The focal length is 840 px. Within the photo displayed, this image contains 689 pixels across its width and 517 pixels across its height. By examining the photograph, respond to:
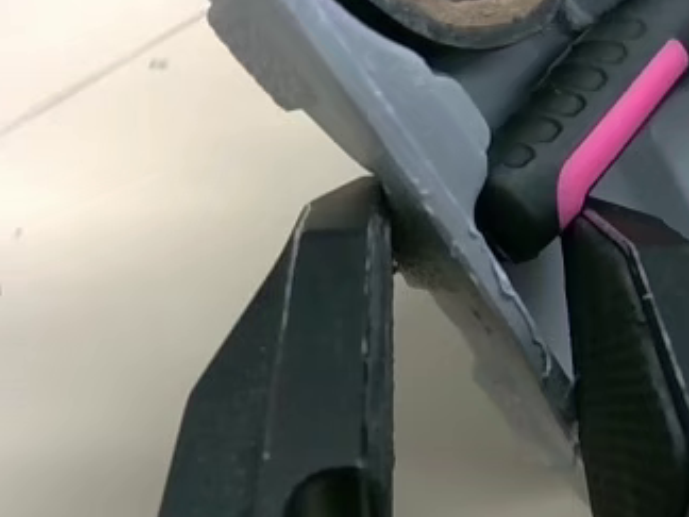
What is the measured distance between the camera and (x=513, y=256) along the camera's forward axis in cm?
8.9

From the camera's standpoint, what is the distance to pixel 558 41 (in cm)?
10.6

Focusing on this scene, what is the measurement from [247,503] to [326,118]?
0.135 ft

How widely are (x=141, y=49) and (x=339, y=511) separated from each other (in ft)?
0.763

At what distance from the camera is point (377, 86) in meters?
0.080

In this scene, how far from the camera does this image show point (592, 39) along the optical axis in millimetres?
101

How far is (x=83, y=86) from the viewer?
0.836ft

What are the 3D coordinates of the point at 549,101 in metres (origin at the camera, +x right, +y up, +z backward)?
(0.024, 0.018, -0.095)

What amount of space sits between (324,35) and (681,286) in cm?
3.9

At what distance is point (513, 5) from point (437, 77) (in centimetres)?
1.7

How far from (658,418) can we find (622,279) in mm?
15

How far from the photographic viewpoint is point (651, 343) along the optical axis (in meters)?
0.066

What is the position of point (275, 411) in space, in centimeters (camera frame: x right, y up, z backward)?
(-0.5, -1.1, -6.3)

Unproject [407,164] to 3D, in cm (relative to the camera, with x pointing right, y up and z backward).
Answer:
(0.6, 0.9, -8.1)

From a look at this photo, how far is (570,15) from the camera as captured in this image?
10.7 centimetres

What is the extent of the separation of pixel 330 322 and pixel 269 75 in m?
0.032

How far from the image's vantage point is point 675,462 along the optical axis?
0.191 feet

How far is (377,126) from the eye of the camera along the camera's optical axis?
79 millimetres
